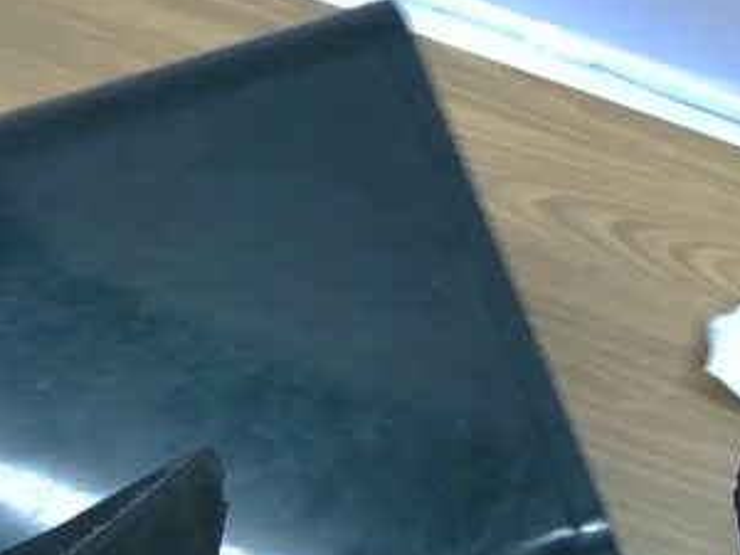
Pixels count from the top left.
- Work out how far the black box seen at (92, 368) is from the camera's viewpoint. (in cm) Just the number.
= 23.9
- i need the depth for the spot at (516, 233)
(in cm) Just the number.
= 44.3
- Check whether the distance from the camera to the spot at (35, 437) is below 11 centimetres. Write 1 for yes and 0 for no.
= 0
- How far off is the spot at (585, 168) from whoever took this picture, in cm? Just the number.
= 45.2
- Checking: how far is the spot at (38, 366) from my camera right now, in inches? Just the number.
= 9.5
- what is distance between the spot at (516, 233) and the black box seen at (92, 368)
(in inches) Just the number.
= 9.7
